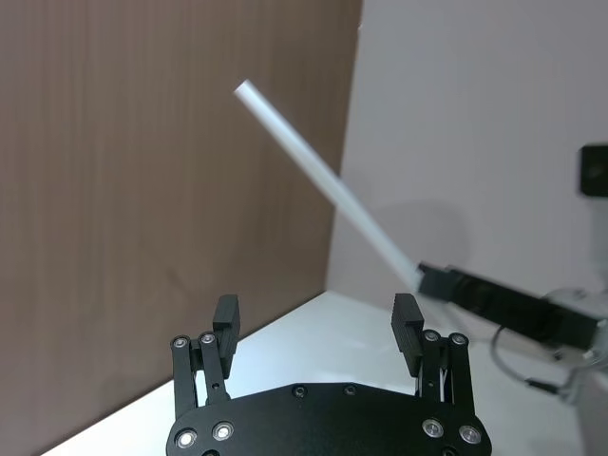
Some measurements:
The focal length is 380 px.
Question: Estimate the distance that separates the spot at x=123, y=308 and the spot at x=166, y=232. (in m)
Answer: 0.101 m

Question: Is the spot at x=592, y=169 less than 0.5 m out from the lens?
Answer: Yes

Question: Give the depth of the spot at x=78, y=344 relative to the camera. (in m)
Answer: 0.395 m

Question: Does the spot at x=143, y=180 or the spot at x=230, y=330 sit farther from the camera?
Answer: The spot at x=143, y=180

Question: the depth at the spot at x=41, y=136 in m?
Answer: 0.321 m

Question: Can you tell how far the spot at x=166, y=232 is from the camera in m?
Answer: 0.461 m

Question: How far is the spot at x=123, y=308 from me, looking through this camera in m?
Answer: 0.433 m

